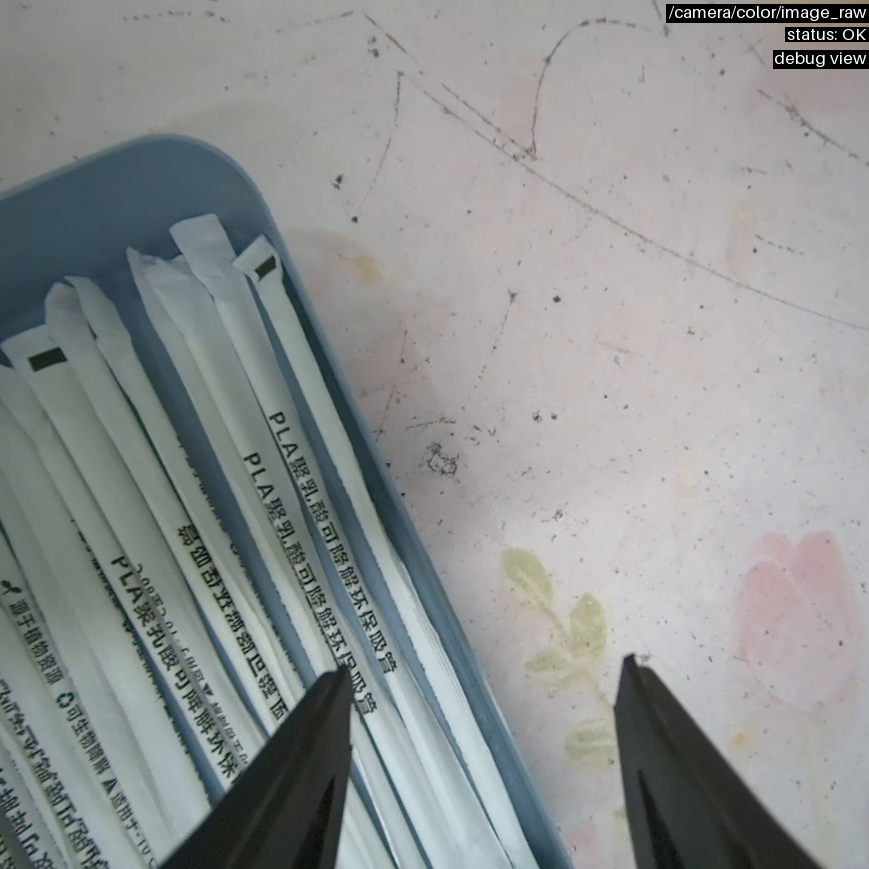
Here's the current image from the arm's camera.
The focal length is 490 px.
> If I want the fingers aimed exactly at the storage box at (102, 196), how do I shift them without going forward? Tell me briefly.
4.2 inches left and 3.2 inches up, then it's aligned.
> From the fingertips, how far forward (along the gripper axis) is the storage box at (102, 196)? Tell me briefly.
Roughly 3.4 inches.
